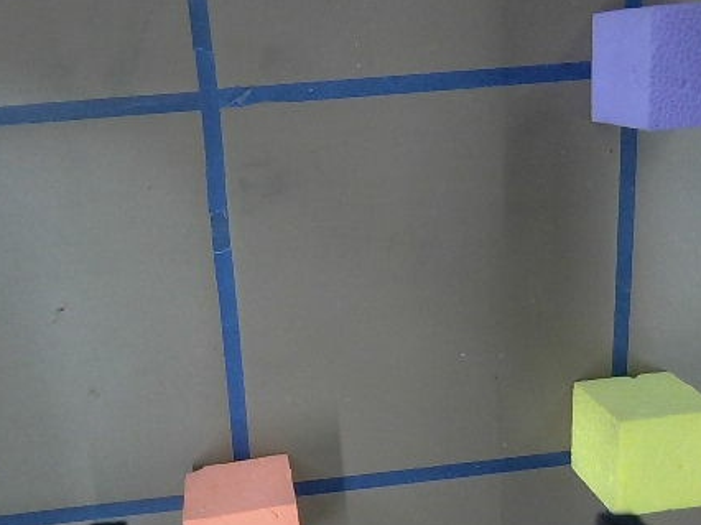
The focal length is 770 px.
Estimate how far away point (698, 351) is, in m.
0.476
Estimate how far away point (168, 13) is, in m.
0.399
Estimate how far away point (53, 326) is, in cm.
43.2
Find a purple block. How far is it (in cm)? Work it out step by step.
Pixel: (683, 65)
Edge pixels: (681, 4), (681, 127)
Apparent span = 127 - 4 = 123 px
Real span ≈ 5.8 cm
Distance = focal length × real span / apparent span = 770 × 5.8 / 123 = 36.3 cm
